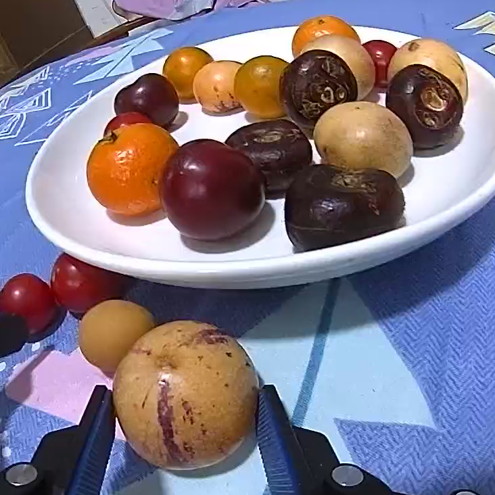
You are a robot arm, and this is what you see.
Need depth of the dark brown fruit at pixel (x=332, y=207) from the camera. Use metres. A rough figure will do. 0.13 m.
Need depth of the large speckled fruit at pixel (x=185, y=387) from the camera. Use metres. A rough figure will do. 0.11 m.
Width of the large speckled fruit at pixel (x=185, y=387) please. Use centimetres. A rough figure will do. 4 cm.
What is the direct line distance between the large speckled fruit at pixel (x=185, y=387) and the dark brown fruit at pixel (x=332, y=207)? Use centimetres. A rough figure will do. 7 cm.
